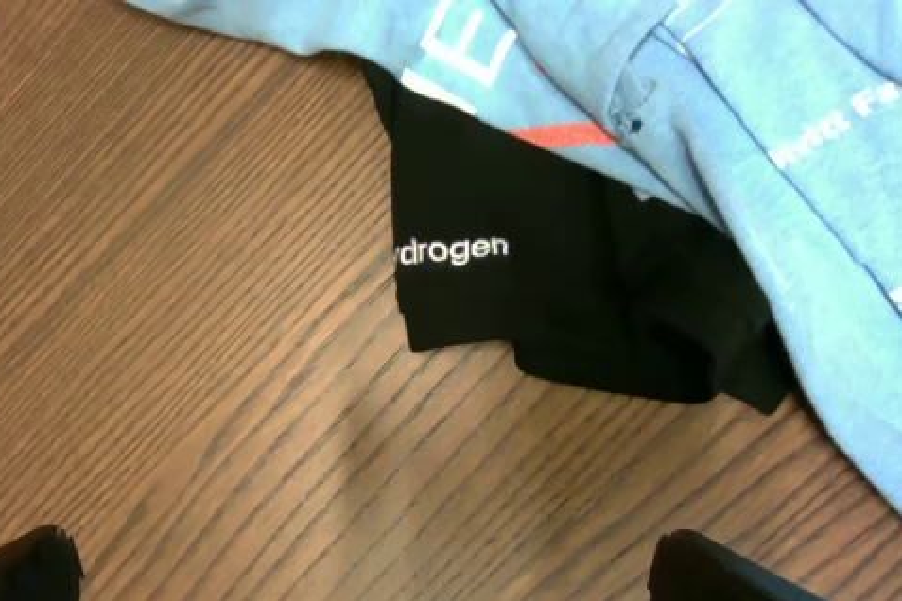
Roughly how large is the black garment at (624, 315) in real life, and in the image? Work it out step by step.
Physical size ≈ 14.7 cm
Edges: (393, 207), (785, 391)
Size in the image = √((785 − 393)² + (391 − 207)²) = 433 px
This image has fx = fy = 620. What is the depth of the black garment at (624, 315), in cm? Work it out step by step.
Depth = focal length × physical size / size in the image = 620 × 14.7 / 433 = 21.0 cm
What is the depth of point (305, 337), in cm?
24.2
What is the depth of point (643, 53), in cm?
19.6
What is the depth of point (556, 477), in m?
0.222
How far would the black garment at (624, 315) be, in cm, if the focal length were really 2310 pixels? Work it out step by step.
Depth = focal length × physical size / size in the image = 2310 × 14.7 / 433 = 78.4 cm
